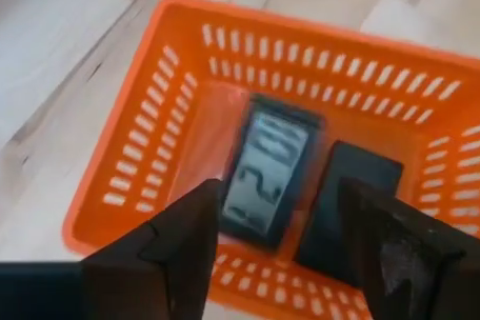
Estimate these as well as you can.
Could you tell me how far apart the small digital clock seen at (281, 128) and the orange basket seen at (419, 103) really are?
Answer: 68 mm.
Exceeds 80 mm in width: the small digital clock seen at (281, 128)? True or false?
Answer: False.
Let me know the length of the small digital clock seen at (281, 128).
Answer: 62 mm.
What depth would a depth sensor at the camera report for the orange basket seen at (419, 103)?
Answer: 162 mm.
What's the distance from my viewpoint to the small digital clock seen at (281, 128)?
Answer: 155 mm.
